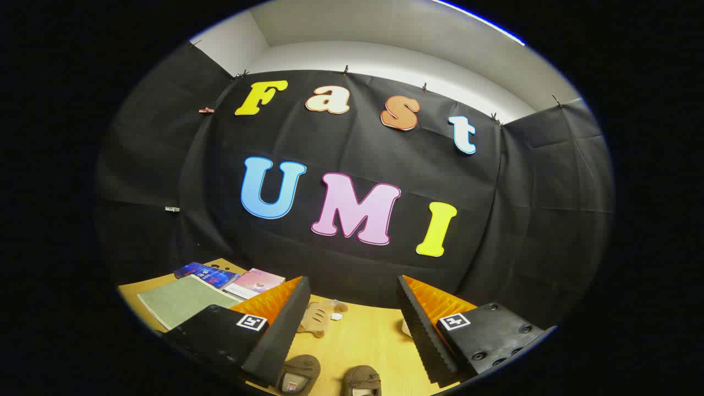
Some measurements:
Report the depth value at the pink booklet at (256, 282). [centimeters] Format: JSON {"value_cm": 53.0}
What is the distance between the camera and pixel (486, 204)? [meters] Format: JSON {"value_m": 0.771}
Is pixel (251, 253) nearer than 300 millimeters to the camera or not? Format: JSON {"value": false}
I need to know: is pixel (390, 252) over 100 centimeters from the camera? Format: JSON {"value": false}
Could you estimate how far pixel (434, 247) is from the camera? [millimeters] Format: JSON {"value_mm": 761}
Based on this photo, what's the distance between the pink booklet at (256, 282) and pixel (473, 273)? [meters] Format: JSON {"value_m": 0.995}
